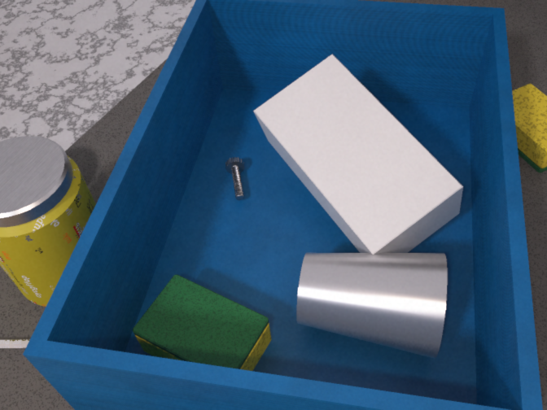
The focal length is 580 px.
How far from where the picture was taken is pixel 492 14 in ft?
1.780

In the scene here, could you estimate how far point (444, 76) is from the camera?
1.991 ft

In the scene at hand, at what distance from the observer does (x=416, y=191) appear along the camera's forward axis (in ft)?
1.489

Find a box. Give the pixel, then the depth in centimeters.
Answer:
(359, 160), 47.6 centimeters

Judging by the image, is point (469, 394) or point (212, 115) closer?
point (469, 394)

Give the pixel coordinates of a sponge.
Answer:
[545, 129]

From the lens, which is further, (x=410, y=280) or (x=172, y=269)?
(x=172, y=269)

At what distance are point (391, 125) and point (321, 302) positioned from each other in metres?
0.160

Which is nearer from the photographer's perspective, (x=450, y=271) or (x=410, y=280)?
(x=410, y=280)

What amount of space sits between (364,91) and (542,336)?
24.9 centimetres

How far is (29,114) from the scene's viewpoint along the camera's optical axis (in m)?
1.975

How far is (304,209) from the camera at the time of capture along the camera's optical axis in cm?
55.9

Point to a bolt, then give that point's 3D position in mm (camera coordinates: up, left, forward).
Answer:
[235,170], at (34, 37, 580)

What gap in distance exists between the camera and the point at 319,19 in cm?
58.3

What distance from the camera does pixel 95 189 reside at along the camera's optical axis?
59.9cm

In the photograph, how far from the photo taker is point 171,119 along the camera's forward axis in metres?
0.527

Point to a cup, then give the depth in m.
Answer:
(376,298), 0.416 m

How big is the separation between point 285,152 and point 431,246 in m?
0.156

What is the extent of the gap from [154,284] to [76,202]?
0.358ft

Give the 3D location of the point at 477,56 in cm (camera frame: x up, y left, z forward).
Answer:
(15.0, -20.5, 58.1)

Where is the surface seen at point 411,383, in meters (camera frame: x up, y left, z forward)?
(-0.137, -0.106, 0.445)
